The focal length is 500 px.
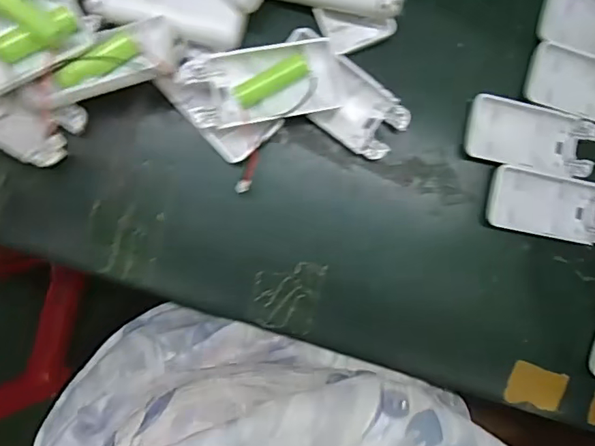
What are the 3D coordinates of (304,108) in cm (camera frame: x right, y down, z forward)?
(0.6, -7.5, 33.2)

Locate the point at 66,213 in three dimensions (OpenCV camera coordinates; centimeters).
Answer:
(-14.9, -0.6, 35.3)

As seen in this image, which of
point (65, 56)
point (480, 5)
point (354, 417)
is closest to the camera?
point (354, 417)

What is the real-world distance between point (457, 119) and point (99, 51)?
239mm

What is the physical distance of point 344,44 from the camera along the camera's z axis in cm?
34.1

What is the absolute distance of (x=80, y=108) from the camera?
1.112 ft

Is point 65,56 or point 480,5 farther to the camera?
point 480,5

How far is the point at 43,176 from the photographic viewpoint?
35.1 centimetres

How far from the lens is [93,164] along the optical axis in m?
0.35

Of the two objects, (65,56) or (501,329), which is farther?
(501,329)

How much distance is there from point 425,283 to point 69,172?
252 millimetres

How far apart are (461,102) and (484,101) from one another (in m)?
0.02

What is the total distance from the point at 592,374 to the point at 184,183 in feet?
1.08

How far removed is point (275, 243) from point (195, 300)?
0.217 ft

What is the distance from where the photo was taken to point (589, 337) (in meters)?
0.36

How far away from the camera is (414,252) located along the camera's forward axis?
357mm

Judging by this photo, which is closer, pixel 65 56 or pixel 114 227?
pixel 65 56

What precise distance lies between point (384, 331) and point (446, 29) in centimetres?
22.1

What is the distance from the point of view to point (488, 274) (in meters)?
0.36

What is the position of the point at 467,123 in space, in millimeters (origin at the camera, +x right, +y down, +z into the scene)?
(122, -71, 349)

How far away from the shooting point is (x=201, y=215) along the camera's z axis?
13.95 inches

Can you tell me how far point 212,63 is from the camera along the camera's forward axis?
0.33 metres

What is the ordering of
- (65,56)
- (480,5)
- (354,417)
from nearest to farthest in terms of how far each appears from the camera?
(354,417) → (65,56) → (480,5)
